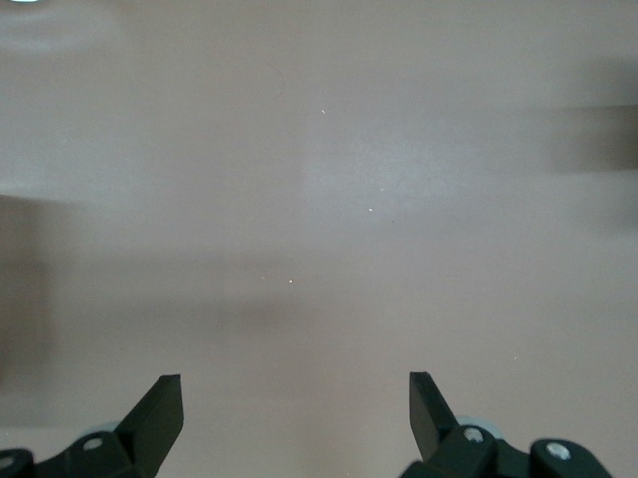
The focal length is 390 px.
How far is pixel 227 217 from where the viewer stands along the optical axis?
0.626 meters

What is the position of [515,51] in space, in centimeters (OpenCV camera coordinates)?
(30.2, -29.5, 59.4)

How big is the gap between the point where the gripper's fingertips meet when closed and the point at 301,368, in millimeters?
506

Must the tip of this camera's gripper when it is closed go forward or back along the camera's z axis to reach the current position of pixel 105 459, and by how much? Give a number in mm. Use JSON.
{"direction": "back", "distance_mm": 66}

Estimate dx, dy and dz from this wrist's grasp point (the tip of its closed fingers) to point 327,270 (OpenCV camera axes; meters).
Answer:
(0.021, -0.011, 0.466)

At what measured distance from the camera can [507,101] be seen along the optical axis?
1.972ft

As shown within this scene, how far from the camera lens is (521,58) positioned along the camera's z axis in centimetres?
59.5

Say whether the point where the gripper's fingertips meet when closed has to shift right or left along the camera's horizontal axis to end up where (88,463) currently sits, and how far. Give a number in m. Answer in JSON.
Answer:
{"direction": "left", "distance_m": 0.048}

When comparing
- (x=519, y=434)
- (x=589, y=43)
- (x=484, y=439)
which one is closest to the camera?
(x=484, y=439)

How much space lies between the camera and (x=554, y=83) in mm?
596

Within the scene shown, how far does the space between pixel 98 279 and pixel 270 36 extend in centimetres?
48.5

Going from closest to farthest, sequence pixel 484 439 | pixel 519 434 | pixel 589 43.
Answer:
pixel 484 439 < pixel 589 43 < pixel 519 434

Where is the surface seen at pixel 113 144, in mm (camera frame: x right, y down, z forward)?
(-337, -155, 619)

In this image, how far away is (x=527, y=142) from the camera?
0.605 m

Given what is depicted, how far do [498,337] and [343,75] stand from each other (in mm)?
493

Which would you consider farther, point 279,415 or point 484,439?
point 279,415

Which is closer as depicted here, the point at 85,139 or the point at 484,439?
the point at 484,439

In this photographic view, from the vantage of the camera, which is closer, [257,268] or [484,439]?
[484,439]

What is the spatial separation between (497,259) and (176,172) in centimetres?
53.8

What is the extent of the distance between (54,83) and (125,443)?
696 mm

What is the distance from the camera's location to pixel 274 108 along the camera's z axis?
61.1cm

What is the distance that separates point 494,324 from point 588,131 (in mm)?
338

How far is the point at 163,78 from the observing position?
0.609 m

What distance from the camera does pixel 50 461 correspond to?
107 mm

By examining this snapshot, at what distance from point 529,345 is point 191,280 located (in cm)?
56.8

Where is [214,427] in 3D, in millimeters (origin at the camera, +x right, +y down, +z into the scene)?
(-183, 321, 657)

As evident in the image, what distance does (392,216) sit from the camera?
621 mm
